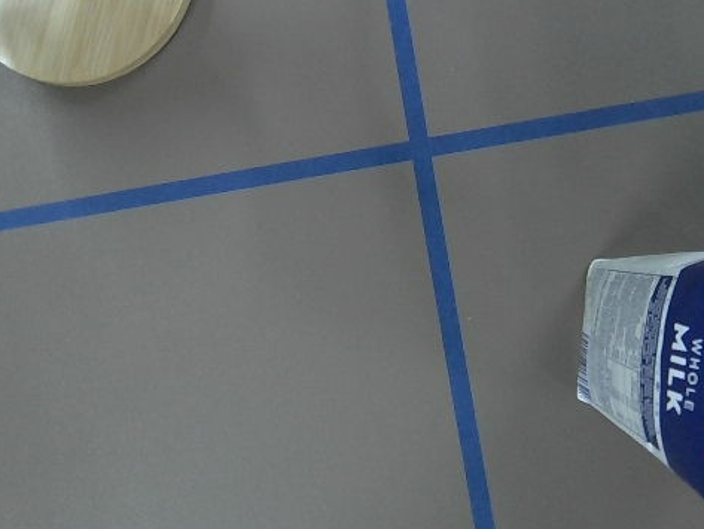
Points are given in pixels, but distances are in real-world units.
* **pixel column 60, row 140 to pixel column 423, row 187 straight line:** 7.6 in
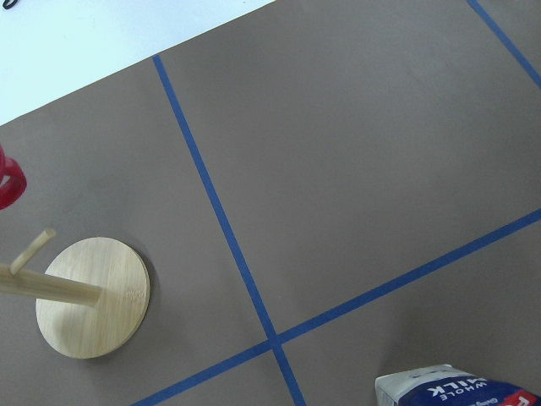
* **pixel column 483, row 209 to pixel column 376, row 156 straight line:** 4.9 in
